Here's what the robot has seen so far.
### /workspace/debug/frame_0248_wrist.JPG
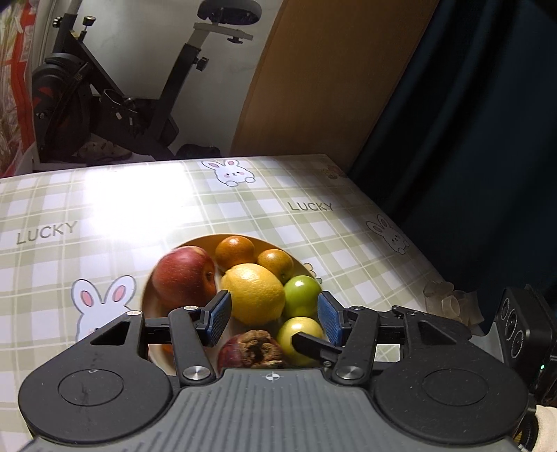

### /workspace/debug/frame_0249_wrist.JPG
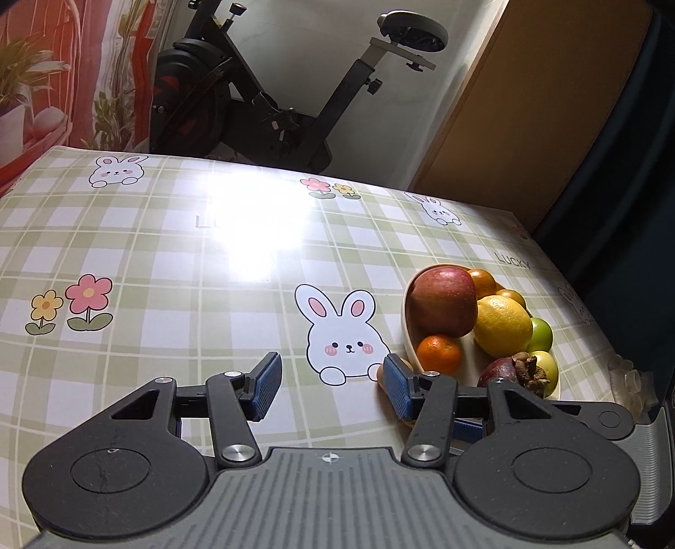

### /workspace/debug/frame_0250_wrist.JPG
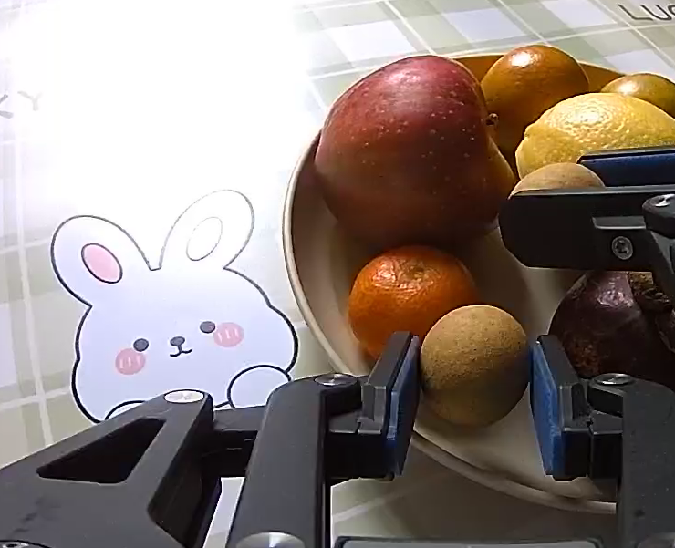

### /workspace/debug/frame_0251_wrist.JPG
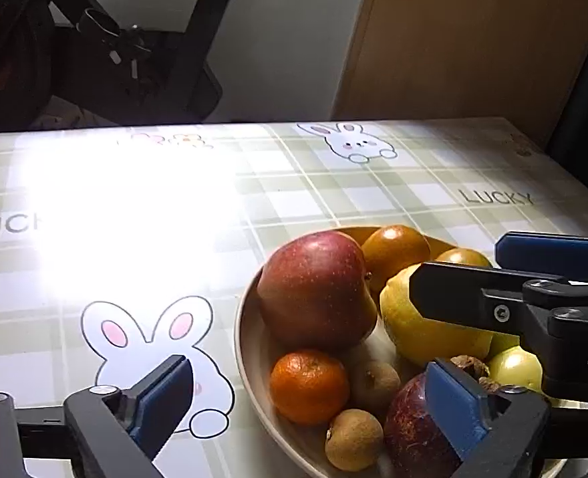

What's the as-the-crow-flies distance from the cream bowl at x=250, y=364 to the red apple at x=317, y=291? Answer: approx. 48 millimeters
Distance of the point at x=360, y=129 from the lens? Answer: approx. 514 millimeters
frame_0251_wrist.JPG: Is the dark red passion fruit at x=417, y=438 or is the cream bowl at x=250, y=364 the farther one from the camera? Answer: the cream bowl
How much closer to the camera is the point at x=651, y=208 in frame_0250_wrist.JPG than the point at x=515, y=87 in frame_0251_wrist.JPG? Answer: 504 millimeters
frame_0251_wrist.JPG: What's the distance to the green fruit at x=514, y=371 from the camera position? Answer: approx. 223 millimeters
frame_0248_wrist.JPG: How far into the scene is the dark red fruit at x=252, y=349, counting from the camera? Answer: approx. 182 millimeters
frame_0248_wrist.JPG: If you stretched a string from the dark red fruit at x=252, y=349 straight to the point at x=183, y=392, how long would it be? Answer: approx. 138 millimeters
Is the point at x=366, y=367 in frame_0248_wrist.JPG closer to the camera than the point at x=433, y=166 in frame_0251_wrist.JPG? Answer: yes
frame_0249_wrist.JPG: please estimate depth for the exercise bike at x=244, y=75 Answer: approx. 829 millimeters
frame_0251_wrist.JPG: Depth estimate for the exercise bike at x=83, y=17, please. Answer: approx. 742 millimeters
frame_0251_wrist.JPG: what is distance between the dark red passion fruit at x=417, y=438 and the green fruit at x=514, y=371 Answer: approx. 69 millimeters
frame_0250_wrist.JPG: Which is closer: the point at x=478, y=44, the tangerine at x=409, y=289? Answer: the tangerine at x=409, y=289
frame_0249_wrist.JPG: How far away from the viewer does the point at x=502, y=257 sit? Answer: approx. 448 millimeters
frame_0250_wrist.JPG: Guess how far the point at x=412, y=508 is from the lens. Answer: approx. 174 millimeters
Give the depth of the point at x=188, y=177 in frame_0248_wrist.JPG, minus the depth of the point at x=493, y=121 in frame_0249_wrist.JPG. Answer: -124 millimeters
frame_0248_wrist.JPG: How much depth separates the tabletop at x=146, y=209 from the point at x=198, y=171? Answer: approx. 95 millimeters
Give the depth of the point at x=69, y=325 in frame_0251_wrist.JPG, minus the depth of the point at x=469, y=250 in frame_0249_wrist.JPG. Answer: -167 millimeters
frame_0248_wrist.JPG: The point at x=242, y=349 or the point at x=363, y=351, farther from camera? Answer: the point at x=242, y=349
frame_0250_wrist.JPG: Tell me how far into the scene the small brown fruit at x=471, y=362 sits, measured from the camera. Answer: approx. 142 millimeters
